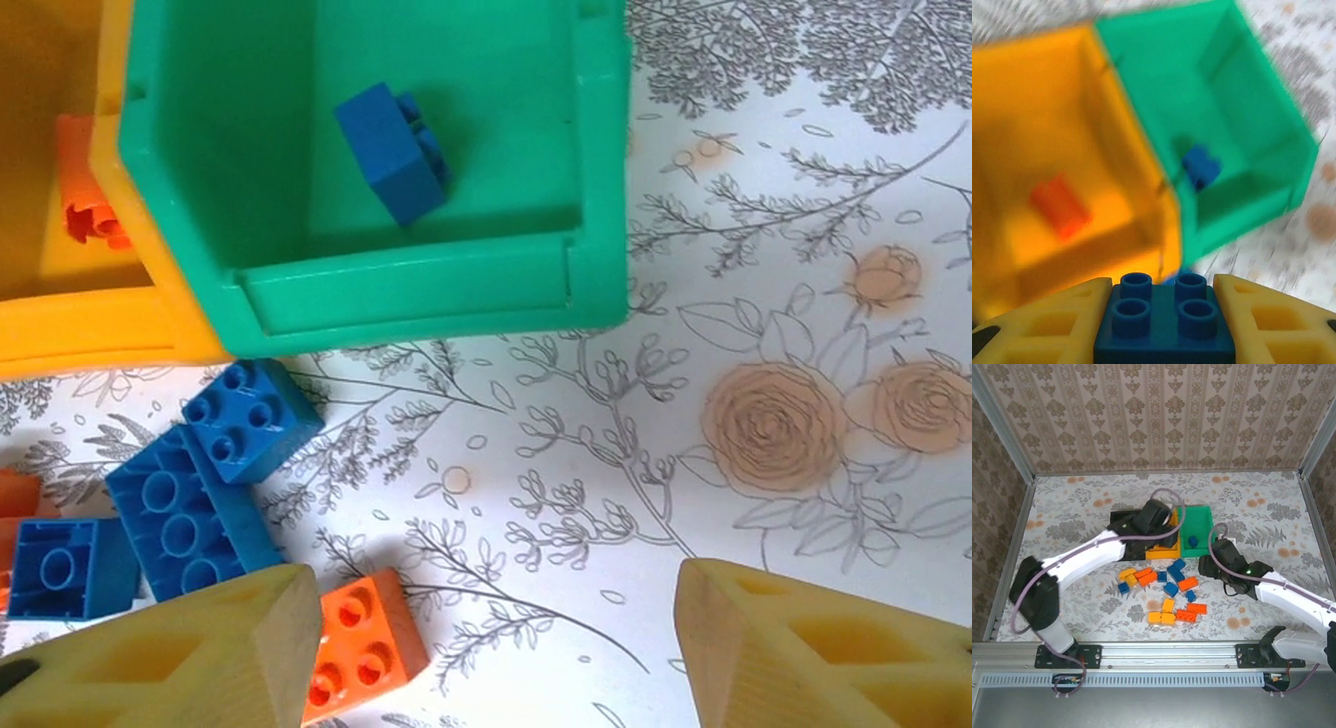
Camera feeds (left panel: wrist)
Input: How far left or right should I steer the arm to line up with the orange brick near (359, 645) in cm?
Output: 3.8 cm to the left to line up with the orange brick near (359, 645).
Input: what in-plane offset gets the end effector aligned with the single blue brick near (392, 151) in the wrist cam view
Measure in cm.
Output: 3.0 cm to the left and 5.4 cm up should do it.
Input: Would moving the gripper 16 cm in its pointing direction leave it still before the single blue brick near (392, 151)? Reply YES or NO.
Output: NO
Input: How far ahead, along the approach direction, is the orange brick near (359, 645) from the gripper fingers in cm?
Output: That'd be 4.9 cm.
